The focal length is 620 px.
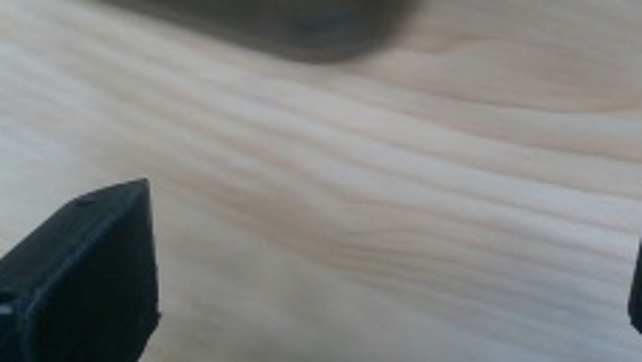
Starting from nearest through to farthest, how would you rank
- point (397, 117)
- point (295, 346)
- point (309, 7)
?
point (295, 346)
point (397, 117)
point (309, 7)

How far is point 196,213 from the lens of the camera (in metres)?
0.143

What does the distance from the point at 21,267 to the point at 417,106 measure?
0.115 m

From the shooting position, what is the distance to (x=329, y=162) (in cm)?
15.1

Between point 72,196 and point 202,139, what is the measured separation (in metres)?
0.033

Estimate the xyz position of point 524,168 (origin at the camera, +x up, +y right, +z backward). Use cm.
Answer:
(0.3, 5.0, -15.0)

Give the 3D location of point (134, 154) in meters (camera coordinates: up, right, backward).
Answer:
(0.007, -0.046, -0.153)

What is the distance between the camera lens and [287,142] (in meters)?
0.155

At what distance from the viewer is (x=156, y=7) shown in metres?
0.182

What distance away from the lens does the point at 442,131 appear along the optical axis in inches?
6.16

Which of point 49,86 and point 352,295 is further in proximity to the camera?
point 49,86

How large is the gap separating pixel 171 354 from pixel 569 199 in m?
0.097

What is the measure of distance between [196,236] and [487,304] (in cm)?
6.6

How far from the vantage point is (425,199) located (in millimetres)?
145

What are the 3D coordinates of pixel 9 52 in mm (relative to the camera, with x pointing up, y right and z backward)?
(36, -87, -173)

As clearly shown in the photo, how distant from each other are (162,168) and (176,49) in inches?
1.60

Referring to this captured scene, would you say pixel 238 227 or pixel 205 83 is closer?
pixel 238 227

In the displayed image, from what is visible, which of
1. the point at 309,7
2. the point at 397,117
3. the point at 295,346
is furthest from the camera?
the point at 309,7

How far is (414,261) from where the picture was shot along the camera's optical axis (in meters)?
0.136

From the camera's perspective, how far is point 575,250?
13.7 cm

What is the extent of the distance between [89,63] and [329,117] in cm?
6.9

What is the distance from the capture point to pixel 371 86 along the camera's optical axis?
0.165 m

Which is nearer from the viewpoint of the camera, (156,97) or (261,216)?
(261,216)
